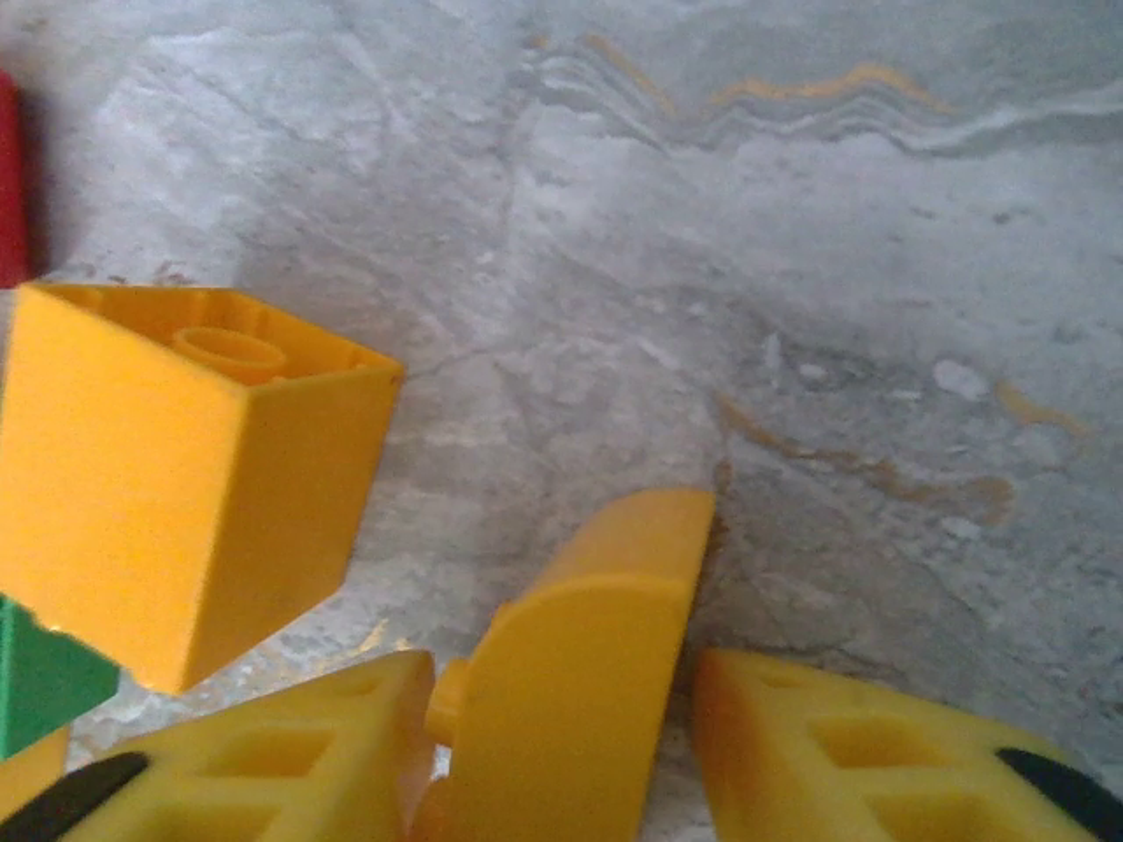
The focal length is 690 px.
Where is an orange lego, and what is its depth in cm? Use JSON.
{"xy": [193, 434], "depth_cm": 7.0}
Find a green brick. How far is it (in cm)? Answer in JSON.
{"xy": [53, 679], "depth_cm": 10.4}
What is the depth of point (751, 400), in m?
0.084
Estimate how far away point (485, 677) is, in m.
0.067
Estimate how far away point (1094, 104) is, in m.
0.070
